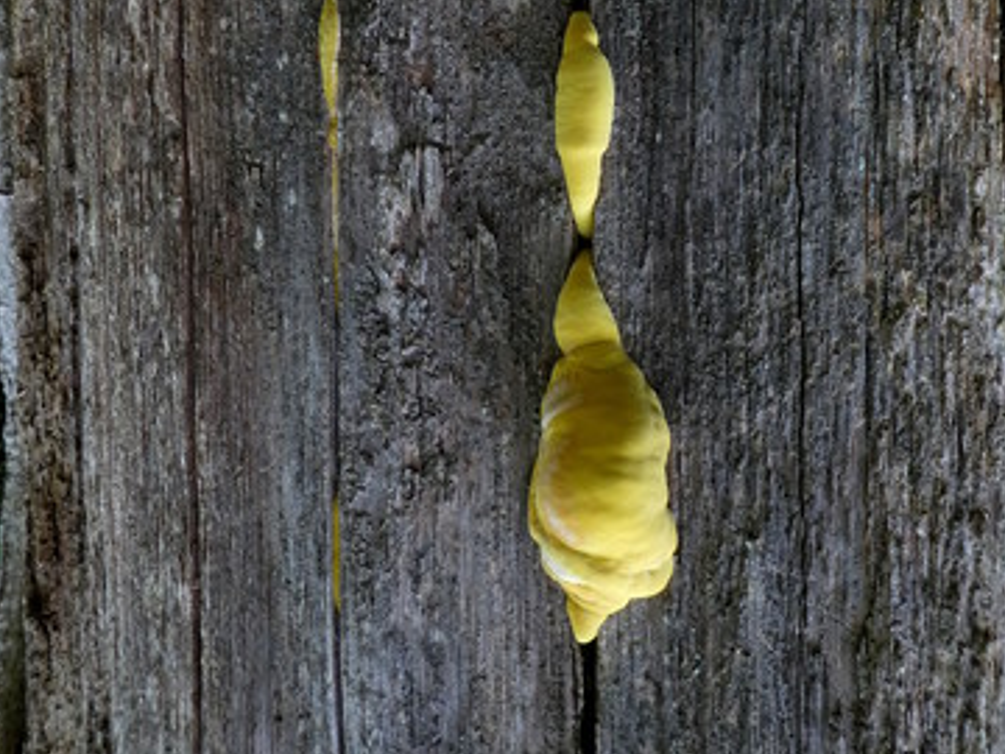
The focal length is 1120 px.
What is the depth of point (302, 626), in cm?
26.6
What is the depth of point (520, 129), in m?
0.253
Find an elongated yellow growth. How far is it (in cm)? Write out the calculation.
Position in the image: (598, 467)
Edges: (587, 252), (596, 635)
Apparent size = √((596 − 587)² + (635 − 252)²) = 383 px
Real size ≈ 8.0 cm
Distance = focal length × real size ÷ apparent size = 1120 × 8.0 ÷ 383 = 23.4 cm
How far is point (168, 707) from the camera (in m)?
0.276
